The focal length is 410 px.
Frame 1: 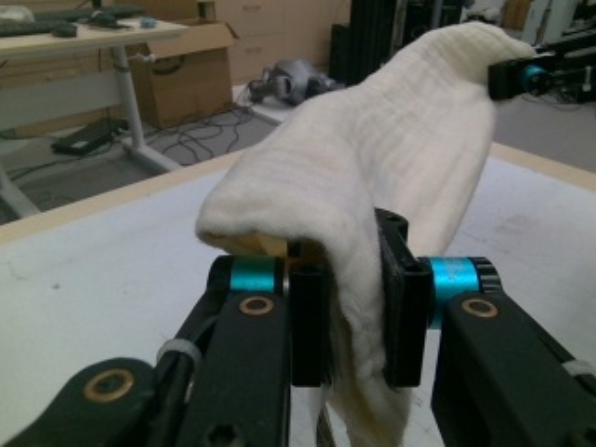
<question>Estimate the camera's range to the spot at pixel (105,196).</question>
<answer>473 millimeters</answer>
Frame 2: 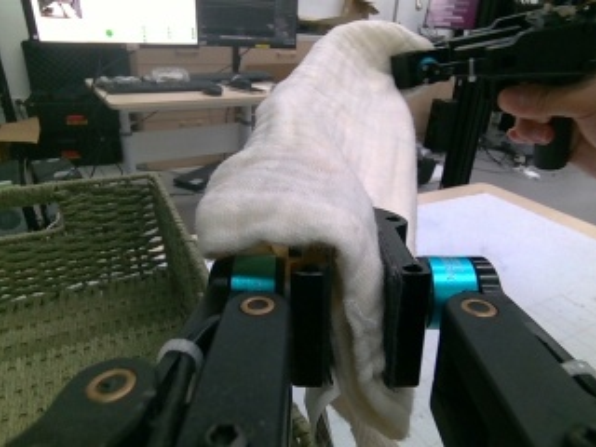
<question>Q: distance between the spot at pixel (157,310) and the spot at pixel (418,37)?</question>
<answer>324 millimeters</answer>
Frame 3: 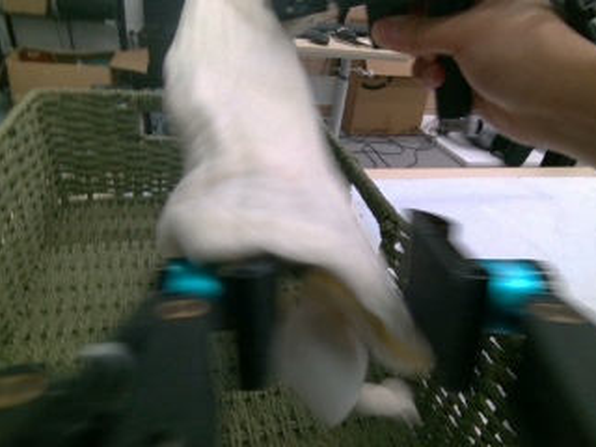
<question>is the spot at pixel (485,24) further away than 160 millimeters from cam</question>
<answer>yes</answer>
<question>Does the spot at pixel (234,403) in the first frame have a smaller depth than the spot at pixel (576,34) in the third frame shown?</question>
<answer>yes</answer>
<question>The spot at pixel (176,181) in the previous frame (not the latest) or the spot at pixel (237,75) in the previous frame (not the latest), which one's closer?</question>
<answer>the spot at pixel (237,75) in the previous frame (not the latest)</answer>
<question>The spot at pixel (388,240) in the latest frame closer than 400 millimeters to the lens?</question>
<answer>yes</answer>
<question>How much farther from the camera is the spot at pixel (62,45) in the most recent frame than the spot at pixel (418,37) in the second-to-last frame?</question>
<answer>2490 millimeters</answer>
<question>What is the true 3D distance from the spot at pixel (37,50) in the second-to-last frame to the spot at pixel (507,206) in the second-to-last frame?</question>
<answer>2860 millimeters</answer>
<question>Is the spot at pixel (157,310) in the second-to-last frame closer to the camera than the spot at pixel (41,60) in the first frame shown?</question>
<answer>yes</answer>
